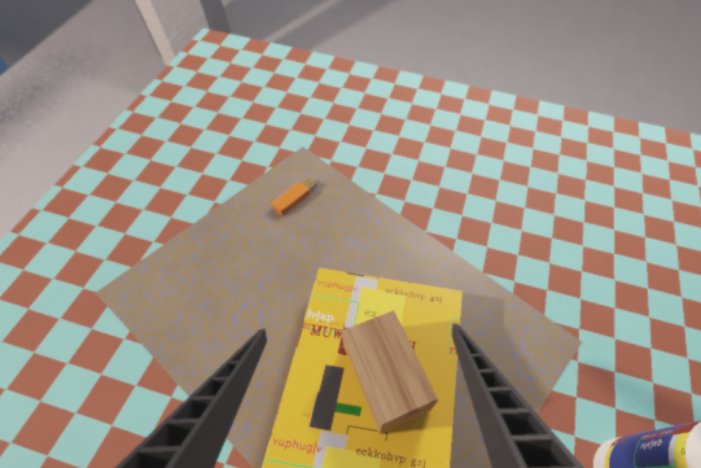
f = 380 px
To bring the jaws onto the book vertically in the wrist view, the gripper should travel 10.3cm down.
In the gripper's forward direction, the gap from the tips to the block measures 5.2cm.
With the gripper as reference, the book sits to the left.
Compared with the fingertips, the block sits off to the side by 1.5cm to the right.
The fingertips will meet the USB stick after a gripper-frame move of 7.4cm to the left, 2.2cm up and 23.3cm forward.
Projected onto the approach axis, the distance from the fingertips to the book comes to 5.2cm.
